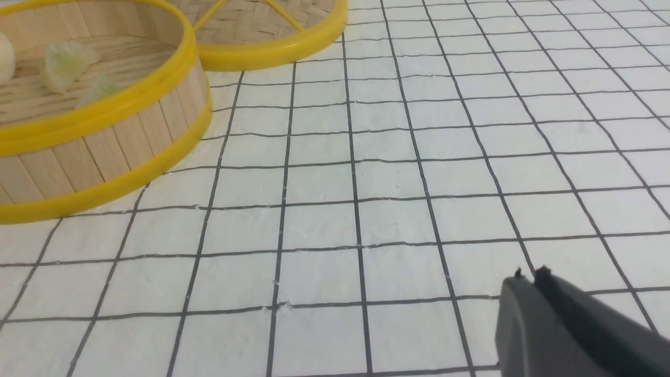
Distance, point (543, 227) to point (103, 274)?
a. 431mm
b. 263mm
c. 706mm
b. 263mm

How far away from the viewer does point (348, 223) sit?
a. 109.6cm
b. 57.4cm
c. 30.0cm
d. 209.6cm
c. 30.0cm

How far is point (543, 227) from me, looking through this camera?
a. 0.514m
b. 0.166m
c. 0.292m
c. 0.292m

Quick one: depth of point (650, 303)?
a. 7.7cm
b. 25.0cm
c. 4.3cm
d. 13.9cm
b. 25.0cm

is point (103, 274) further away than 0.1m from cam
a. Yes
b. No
a. Yes

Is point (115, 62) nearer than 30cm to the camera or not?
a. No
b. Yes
a. No

